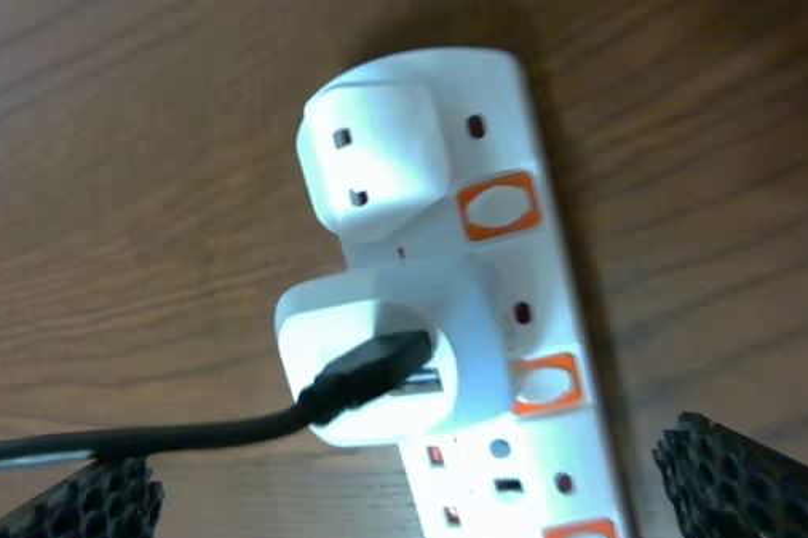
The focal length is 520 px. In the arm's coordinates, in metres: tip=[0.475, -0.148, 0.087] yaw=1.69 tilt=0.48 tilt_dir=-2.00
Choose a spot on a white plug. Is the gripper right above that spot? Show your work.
White plug: at (380, 162)
Where the gripper would land: (449, 400)
Gap right in the image: about -0.030 m
Gap up in the image: about 0.059 m
Image right, in the arm's axes = (cos(yaw), sin(yaw)) = (cos(1.69), sin(1.69)) = (-0.119, 0.993)
Image up, in the arm's axes = (-sin(yaw), cos(yaw)) = (-0.993, -0.119)
Move = gap right * image right + gap up * image up = -0.030 * (-0.119, 0.993) + 0.059 * (-0.993, -0.119) = (-0.055, -0.037) m
Goal = tip + move = (0.475, -0.148) + (-0.055, -0.037) = (0.420, -0.185) m
Distance to move = sqrt((-0.055)^2 + (-0.037)^2) = 0.066 m
Lined up (within 0.02 m)? 0.066 >= 0.02, so no
